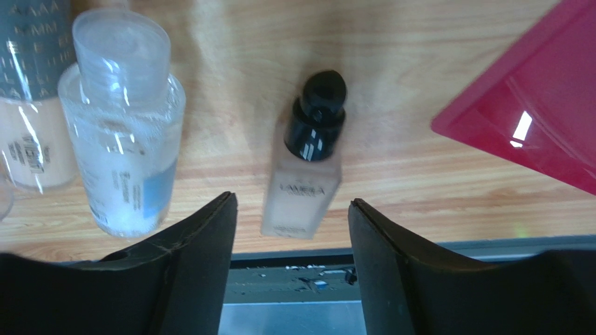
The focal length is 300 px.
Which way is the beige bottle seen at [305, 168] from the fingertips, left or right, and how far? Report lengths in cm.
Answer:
0.6 to the right
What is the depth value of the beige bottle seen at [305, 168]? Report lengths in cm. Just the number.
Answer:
13.6
